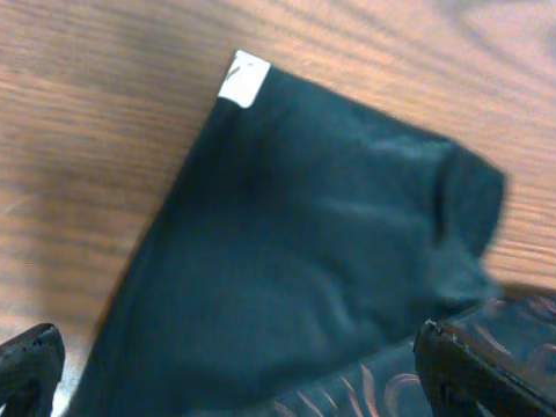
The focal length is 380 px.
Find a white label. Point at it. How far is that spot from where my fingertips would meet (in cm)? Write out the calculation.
Where the fingertips would meet: pixel (236, 342), depth ≈ 9.5 cm
White label: pixel (249, 68), depth ≈ 20.9 cm
Ahead = object depth − fingertip depth = 20.9 − 9.5 = 11.4 cm
Right of the fingertips ≈ 0.6 cm
Down from the fingertips ≈ -11.2 cm
Total distance = √(ahead² + right² + down²) = √(11.4² + 0.6² + (-11.2)²) = 16.0 cm
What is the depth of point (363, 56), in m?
0.232
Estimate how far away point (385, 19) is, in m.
0.242
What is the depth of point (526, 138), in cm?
25.9
